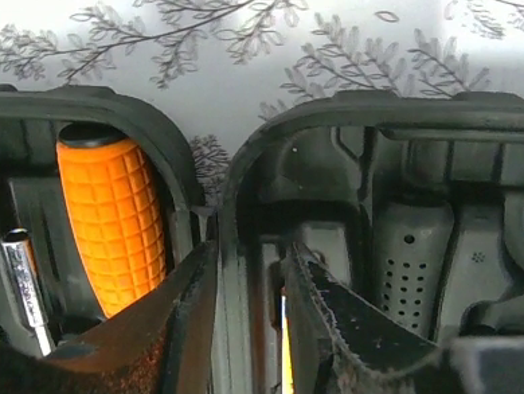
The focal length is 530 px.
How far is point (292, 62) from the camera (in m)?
0.154
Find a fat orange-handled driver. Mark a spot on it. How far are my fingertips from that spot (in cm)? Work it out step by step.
Where the fingertips would meet: at (250, 254), depth: about 14.9 cm
Fat orange-handled driver: at (106, 176), depth: about 14.9 cm
Forward = object depth - fingertip depth = 14.9 - 14.9 = 0.0 cm
Right of the fingertips: about -4.1 cm
Down from the fingertips: about -2.2 cm
Straight-line distance = sqrt(forward^2 + right^2 + down^2) = sqrt(0.0^2 + (-4.1)^2 + (-2.2)^2) = 4.7 cm
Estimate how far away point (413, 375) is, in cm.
3.7
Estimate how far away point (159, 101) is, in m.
0.166
